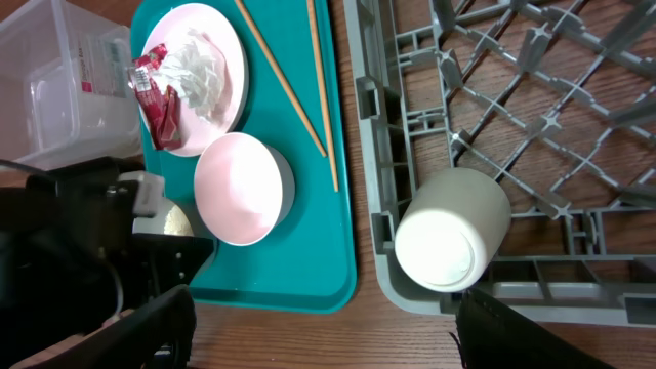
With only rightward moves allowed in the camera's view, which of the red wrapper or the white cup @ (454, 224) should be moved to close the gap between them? the red wrapper
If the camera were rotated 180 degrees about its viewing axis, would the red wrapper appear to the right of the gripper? yes
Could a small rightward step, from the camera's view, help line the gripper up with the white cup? yes
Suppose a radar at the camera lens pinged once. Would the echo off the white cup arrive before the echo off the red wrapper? yes
